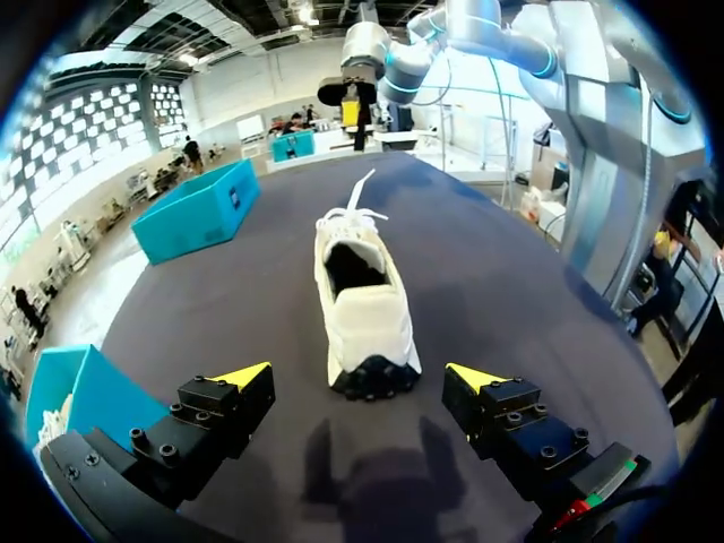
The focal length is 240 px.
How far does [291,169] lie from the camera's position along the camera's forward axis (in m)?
0.986

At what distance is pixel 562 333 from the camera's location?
219mm

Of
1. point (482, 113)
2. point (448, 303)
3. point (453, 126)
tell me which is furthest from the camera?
point (453, 126)

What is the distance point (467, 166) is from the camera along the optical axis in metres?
2.739

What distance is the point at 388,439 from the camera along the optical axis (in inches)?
6.90

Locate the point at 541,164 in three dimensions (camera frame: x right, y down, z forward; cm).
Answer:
(215.2, -133.8, 200.2)

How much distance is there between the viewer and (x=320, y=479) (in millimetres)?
149

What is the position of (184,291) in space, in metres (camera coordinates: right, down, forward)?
(-0.342, 0.028, 0.376)

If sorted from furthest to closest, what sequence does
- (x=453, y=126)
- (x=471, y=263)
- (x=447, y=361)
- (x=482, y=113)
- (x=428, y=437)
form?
(x=453, y=126), (x=482, y=113), (x=471, y=263), (x=447, y=361), (x=428, y=437)

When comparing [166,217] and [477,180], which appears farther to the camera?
[477,180]

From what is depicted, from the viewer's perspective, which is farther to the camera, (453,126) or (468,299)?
(453,126)

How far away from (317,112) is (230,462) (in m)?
6.061

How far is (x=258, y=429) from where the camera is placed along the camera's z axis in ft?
0.616

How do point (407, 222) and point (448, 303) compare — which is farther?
point (407, 222)

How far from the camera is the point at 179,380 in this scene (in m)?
0.228

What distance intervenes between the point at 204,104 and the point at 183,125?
792mm

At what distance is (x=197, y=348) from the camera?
0.269 meters

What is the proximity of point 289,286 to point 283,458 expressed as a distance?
0.244 meters

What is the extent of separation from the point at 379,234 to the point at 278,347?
10.67 inches

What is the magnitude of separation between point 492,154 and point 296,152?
2.817 metres

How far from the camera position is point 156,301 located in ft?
1.194

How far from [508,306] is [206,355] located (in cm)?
40.7

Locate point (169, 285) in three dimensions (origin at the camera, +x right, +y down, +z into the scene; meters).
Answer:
(-0.419, 0.019, 0.401)
